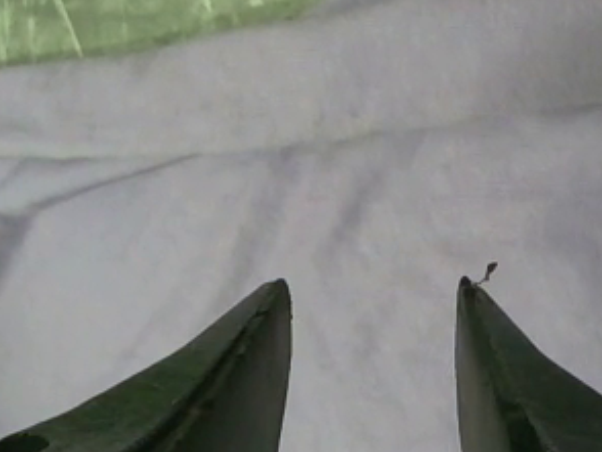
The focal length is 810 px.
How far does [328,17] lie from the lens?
0.652 feet

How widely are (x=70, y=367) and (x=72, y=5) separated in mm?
143

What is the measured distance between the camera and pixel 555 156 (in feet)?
0.612

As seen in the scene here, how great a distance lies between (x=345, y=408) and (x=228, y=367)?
15.1 cm

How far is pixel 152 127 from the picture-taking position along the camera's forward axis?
0.246 m

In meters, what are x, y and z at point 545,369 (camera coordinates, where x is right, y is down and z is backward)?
(0.031, 0.018, -0.099)

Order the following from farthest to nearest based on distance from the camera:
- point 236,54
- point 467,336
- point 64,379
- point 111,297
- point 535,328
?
point 64,379 > point 111,297 > point 236,54 > point 535,328 > point 467,336

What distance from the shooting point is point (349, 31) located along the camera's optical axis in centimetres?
19.4

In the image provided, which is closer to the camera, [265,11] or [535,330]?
[535,330]

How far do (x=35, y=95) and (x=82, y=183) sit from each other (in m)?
0.033

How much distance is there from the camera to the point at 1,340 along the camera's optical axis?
36.3cm

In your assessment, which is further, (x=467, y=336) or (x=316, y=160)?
(x=316, y=160)

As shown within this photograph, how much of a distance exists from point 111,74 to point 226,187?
50 millimetres

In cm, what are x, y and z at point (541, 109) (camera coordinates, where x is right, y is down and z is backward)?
(5.5, -2.7, -17.8)

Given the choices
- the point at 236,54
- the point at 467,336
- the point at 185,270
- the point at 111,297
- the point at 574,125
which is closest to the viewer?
the point at 467,336

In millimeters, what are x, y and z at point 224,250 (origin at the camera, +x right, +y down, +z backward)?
(-24, 8, -264)

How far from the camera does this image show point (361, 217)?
226 mm

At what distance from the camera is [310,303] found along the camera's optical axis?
24.6cm

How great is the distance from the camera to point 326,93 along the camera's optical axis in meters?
0.204

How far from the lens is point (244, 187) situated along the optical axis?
251mm

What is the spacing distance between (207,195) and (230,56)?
0.177 ft

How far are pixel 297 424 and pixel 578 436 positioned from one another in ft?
0.633

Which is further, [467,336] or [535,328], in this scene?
[535,328]
